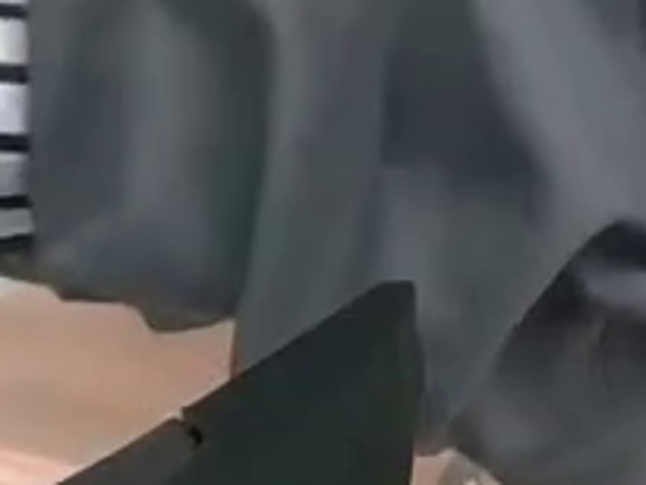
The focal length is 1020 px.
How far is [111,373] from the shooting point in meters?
0.324

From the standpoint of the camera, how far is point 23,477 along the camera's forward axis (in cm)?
33.2

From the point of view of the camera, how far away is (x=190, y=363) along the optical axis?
0.321 meters

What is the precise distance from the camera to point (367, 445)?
0.089 metres
